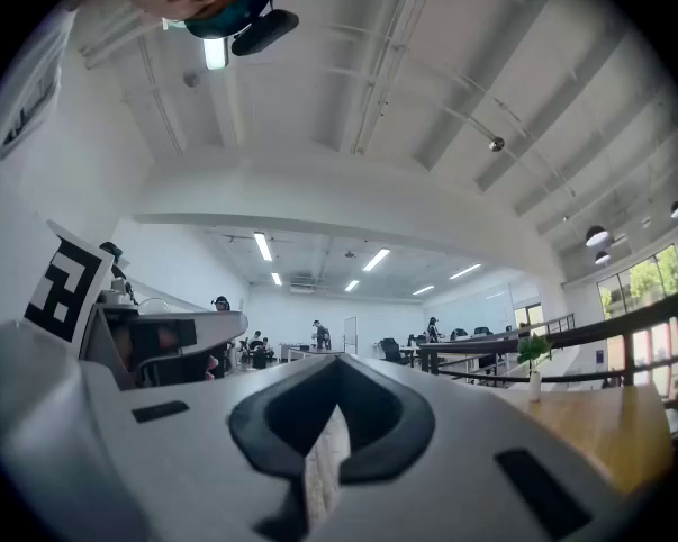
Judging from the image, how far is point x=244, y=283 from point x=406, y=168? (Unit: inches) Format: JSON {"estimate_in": 225.8}
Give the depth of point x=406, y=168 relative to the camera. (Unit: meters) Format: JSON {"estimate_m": 2.200}
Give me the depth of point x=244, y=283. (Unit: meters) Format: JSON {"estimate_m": 5.461}
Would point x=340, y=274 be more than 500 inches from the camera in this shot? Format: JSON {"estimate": false}
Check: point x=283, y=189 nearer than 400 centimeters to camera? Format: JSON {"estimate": true}
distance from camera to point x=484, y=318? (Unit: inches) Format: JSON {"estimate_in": 165.1}
